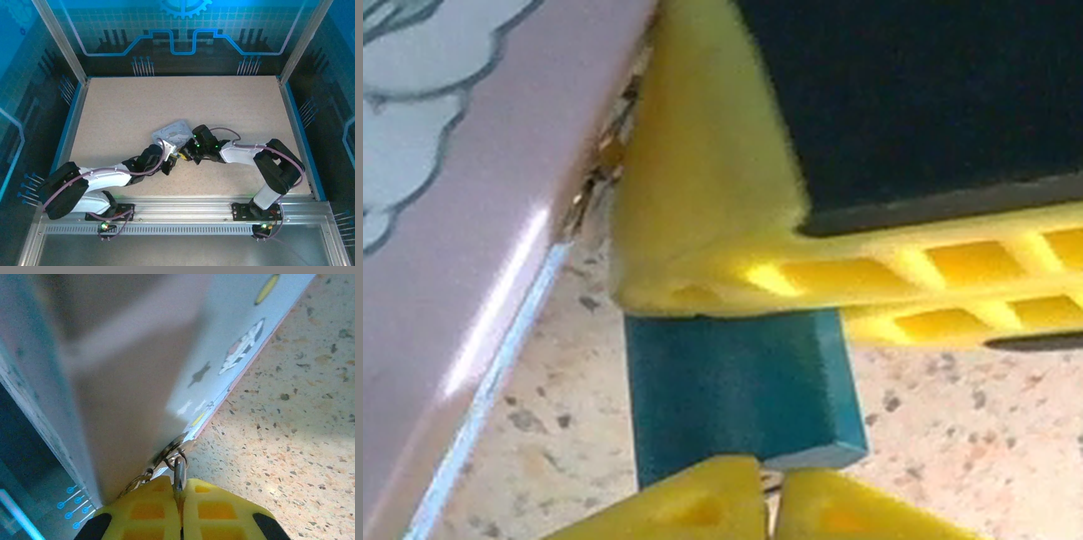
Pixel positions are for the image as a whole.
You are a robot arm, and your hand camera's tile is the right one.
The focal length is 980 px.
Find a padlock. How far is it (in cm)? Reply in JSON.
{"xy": [730, 405], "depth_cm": 9.7}
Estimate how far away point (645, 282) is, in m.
0.096
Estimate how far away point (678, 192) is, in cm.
9.1
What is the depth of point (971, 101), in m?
0.072
